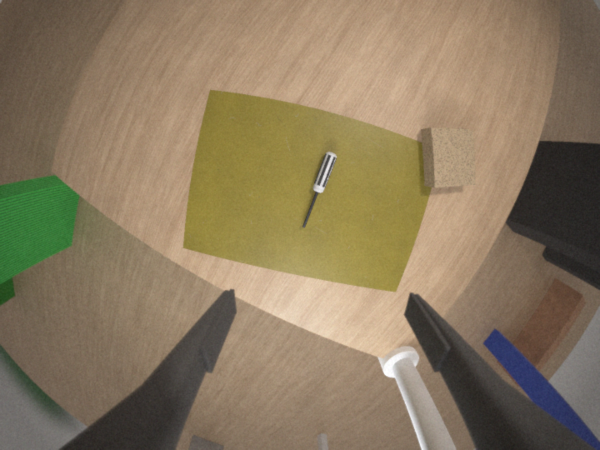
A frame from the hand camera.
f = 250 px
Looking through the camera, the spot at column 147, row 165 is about 37 cm away.
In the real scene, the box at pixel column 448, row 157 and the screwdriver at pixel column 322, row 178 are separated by 21 cm, point to point.
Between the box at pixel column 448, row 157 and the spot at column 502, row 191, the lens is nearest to the box at pixel column 448, row 157.
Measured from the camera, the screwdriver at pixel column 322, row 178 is 37 cm away.
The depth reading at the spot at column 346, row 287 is 43 cm.
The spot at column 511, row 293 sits 121 cm from the camera.
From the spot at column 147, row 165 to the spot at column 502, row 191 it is 70 cm.
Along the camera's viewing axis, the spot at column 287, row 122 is 36 cm out.
